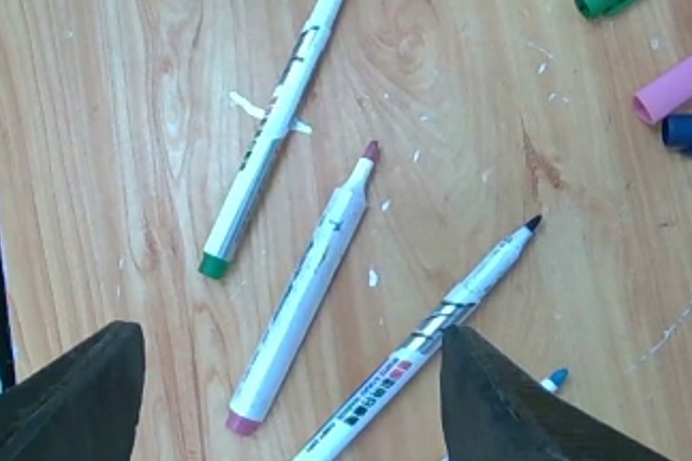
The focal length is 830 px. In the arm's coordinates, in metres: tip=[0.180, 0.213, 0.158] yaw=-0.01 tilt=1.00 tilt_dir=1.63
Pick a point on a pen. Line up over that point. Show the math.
Pen: at (242, 195)
Going straight down, the gripper lands at: (346, 349)
Error right in the image ≈ -0.037 m
Error up in the image ≈ 0.055 m
Image right, in the arm's axes = (cos(yaw), sin(yaw)) = (cos(-0.01), sin(-0.01)) = (1.000, -0.010)
Image up, in the arm's axes = (-sin(yaw), cos(yaw)) = (0.010, 1.000)
Move = error right × image right + error up × image up = -0.037 × (1.000, -0.010) + 0.055 × (0.010, 1.000) = (-0.036, 0.055) m
Target = tip + move = (0.180, 0.213) + (-0.036, 0.055) = (0.144, 0.268) m
Distance to move = √((-0.036)² + 0.055²) = 0.066 m
Lined up to begin with (within 0.02 m)? 0.066 ≥ 0.02, so no
